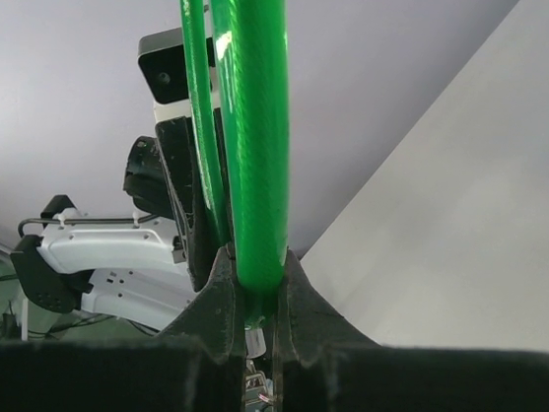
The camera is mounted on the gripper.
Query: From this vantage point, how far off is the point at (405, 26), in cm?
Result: 76.1 centimeters from the camera.
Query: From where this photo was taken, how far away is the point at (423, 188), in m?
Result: Estimated at 0.653 meters.
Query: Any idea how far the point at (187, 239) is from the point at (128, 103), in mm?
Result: 597 millimeters or so.
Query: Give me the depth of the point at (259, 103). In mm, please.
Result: Roughly 83 millimeters.
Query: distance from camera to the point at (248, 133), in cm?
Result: The depth is 8.7 centimeters.
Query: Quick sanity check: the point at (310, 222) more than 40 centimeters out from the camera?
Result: Yes
